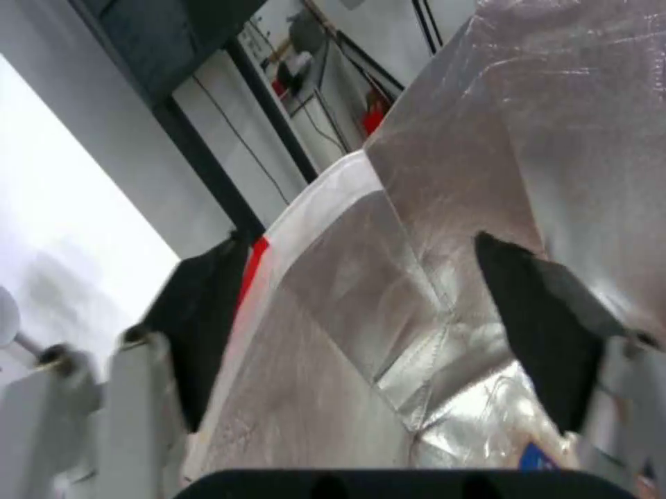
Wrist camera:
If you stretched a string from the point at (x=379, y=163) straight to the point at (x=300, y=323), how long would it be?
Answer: They're about 11.7 centimeters apart.
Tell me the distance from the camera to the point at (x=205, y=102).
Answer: Depth: 107.1 centimeters.
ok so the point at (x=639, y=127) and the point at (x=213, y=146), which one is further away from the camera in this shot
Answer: The point at (x=213, y=146) is the farther one.
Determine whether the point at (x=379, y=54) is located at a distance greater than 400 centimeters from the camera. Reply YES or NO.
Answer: NO.
